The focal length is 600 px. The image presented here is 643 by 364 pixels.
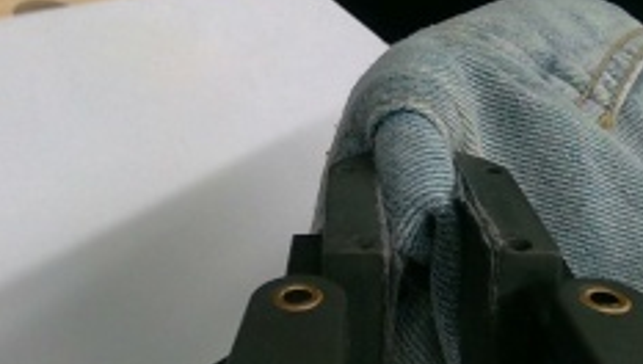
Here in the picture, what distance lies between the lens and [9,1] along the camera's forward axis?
438mm

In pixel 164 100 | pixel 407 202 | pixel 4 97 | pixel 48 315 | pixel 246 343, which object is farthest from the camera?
pixel 164 100

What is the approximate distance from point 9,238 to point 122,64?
0.154 m

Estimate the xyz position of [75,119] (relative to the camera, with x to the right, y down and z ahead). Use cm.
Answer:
(-14.2, -3.6, 35.7)

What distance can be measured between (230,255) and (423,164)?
25.2 centimetres

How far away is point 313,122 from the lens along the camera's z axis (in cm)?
44.2

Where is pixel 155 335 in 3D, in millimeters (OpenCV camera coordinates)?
(-77, 71, 287)

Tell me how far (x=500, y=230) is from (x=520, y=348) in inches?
0.61

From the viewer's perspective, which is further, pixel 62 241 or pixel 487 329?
pixel 62 241

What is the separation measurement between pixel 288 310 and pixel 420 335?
32mm

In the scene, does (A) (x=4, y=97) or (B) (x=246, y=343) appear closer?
(B) (x=246, y=343)

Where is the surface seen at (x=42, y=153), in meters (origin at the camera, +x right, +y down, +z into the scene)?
(-0.149, -0.016, 0.332)

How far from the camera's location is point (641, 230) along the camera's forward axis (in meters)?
0.110

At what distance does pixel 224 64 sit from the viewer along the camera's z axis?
0.448m

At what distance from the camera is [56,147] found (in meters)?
0.338

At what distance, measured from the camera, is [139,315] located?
0.953ft

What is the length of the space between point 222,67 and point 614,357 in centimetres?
41.1

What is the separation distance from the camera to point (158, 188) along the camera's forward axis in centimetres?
34.7

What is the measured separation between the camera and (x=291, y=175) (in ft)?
1.298

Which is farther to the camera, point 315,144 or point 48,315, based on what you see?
point 315,144

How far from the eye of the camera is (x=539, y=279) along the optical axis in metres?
0.074

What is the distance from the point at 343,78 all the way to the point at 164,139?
0.180m

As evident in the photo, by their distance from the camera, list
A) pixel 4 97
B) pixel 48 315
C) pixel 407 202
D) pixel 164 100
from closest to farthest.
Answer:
pixel 407 202
pixel 48 315
pixel 4 97
pixel 164 100
